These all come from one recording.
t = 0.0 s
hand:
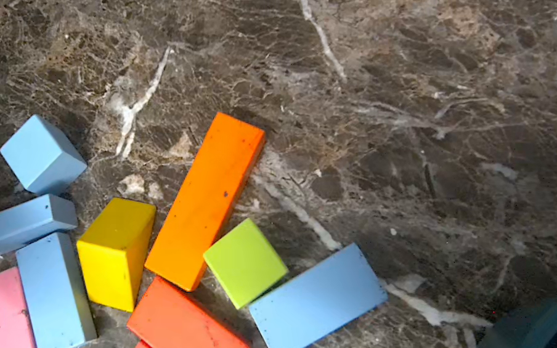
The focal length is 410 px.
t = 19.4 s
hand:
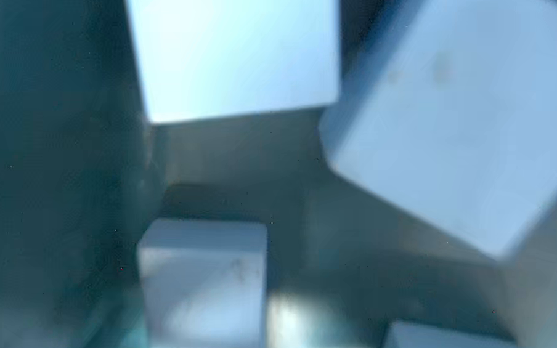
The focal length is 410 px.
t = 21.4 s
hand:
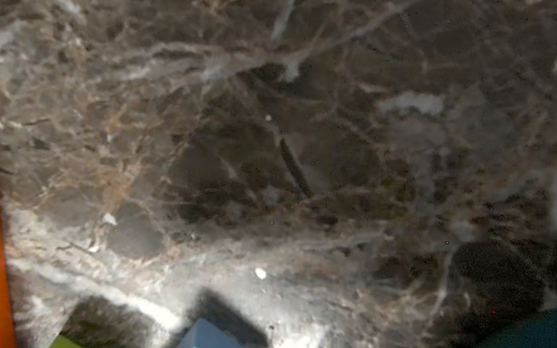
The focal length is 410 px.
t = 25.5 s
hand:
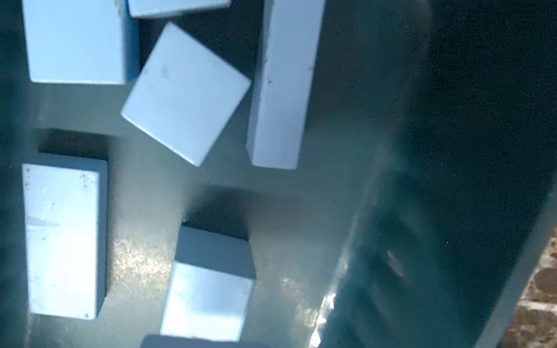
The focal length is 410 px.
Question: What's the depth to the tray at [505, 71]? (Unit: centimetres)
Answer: 12.9 cm

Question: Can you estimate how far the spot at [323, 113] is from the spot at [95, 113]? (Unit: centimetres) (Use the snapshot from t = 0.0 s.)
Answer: 13.9 cm

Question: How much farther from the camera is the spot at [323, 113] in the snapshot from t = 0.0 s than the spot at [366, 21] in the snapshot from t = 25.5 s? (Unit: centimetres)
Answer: 8.6 cm

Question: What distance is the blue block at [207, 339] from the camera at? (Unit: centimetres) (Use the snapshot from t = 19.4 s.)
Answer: 9.3 cm

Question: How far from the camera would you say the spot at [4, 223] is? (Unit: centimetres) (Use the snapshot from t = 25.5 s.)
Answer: 14.1 cm

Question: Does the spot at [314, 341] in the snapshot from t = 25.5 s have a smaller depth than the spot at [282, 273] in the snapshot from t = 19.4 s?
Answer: no

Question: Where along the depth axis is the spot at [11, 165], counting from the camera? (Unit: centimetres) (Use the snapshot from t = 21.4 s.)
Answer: 10.7 cm

